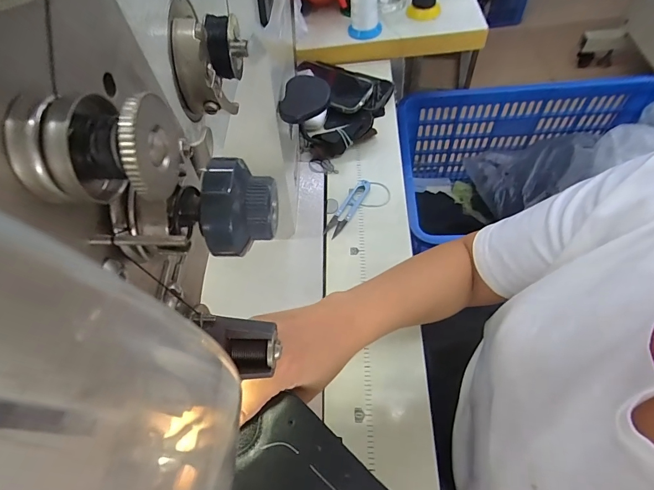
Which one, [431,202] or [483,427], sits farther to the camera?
[431,202]

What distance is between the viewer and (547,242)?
0.974 ft

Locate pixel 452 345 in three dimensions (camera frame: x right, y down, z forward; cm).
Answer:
(16.4, 13.2, 47.6)

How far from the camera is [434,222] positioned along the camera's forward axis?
35.65 inches

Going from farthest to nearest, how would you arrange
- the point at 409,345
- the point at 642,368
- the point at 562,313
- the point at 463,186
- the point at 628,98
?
the point at 463,186 > the point at 628,98 > the point at 409,345 > the point at 562,313 > the point at 642,368

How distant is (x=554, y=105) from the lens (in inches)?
33.75

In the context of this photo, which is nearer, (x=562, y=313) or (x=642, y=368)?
(x=642, y=368)

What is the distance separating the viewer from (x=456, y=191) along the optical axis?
1.051 metres

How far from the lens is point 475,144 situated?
3.173 feet

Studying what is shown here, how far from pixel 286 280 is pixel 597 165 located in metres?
0.630

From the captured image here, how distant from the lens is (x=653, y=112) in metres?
0.741

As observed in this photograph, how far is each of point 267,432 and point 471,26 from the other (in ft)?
2.726

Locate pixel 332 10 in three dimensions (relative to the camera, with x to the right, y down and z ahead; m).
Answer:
(0.011, -0.442, 0.688)

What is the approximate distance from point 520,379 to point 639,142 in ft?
2.129

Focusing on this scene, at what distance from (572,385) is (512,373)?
55 millimetres

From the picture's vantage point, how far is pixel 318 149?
0.555m

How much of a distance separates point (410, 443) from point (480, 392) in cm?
9.3

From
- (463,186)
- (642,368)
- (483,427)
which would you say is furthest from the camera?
(463,186)

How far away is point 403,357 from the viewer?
1.348 ft

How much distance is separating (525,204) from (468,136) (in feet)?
0.848

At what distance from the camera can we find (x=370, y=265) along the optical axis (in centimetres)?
50.6

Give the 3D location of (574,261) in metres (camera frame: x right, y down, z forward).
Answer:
(0.184, 0.013, 0.271)

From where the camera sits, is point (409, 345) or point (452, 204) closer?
point (409, 345)
